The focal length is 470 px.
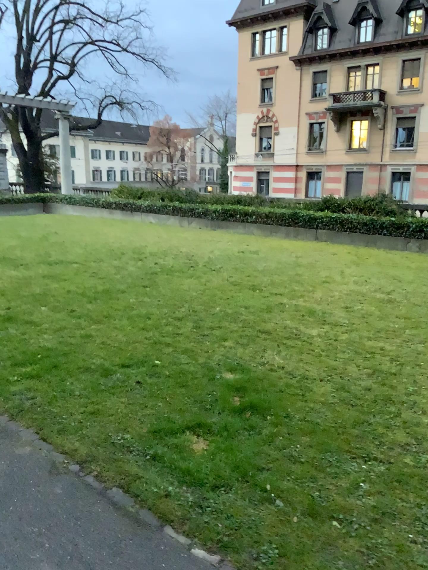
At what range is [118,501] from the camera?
2234mm

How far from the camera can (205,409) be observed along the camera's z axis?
308 cm

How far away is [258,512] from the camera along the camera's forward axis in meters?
2.14

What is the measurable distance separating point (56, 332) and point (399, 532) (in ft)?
11.3

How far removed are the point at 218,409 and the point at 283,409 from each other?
0.42 m

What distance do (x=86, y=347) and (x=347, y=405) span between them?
2.26 metres

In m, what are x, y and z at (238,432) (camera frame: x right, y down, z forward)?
(0.15, 0.91, 2.81)

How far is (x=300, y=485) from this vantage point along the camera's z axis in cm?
234

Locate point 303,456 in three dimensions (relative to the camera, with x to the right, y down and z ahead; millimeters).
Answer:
(488, 964, 2572)

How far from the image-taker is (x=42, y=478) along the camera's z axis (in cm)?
240

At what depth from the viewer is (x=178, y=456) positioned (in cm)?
257

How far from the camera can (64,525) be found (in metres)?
2.07

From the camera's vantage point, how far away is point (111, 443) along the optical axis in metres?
2.70

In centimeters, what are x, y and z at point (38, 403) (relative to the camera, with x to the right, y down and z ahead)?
(-118, 84, 319)

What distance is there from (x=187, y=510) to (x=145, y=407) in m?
1.03

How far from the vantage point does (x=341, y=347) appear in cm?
416

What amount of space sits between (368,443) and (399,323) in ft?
8.01
